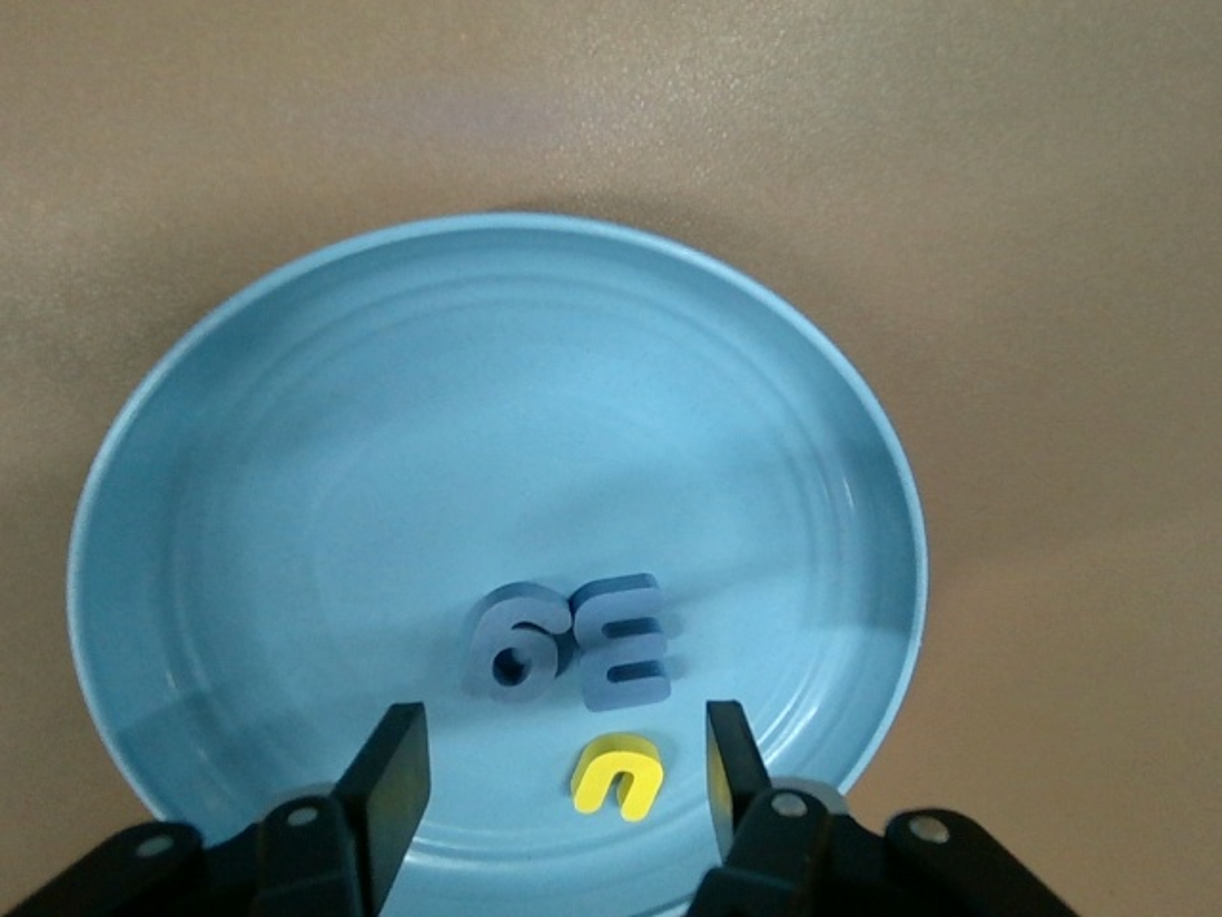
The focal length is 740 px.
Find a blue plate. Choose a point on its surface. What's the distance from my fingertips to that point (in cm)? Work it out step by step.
Where the fingertips would meet: pixel (566, 730), depth: about 16.4 cm
Blue plate: pixel (443, 411), depth: about 17.6 cm
Forward = object depth - fingertip depth = 17.6 - 16.4 = 1.2 cm
Right of the fingertips: about -3.0 cm
Down from the fingertips: about -7.2 cm
Distance = sqrt(forward^2 + right^2 + down^2) = sqrt(1.2^2 + (-3.0)^2 + (-7.2)^2) = 7.9 cm
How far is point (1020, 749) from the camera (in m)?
0.238
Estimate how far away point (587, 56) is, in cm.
15.8
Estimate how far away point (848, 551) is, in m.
0.193
